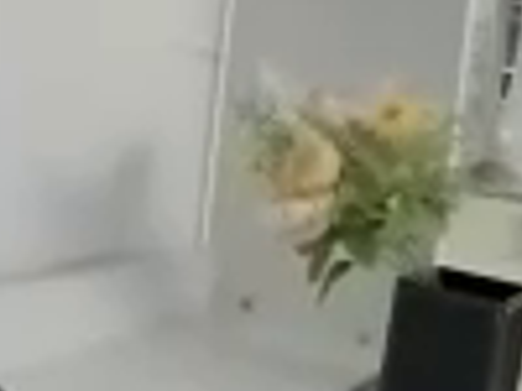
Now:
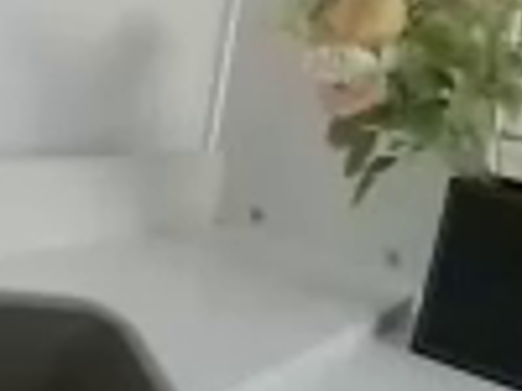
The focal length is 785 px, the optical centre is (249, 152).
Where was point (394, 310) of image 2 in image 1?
[360, 386]
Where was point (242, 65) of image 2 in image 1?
[224, 178]
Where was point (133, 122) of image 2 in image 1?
[134, 232]
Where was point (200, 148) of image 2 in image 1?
[194, 249]
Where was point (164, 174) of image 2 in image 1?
[164, 274]
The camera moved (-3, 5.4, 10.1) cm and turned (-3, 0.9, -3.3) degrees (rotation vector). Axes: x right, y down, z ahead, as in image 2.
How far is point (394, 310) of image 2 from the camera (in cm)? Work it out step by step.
In image 1: (360, 386)
Lens distortion: too large to triangulate
Estimated depth: about 55.0 cm
